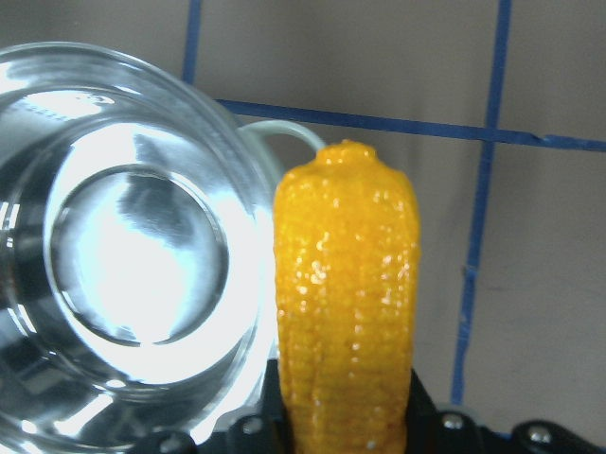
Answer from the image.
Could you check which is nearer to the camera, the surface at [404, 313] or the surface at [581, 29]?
the surface at [404, 313]

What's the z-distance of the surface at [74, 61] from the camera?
about 23.0 cm

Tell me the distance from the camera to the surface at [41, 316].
about 31.2 cm

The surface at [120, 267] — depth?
about 31.9 cm

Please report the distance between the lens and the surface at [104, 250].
about 31.9 cm

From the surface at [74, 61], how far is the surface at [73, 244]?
about 14.3 cm

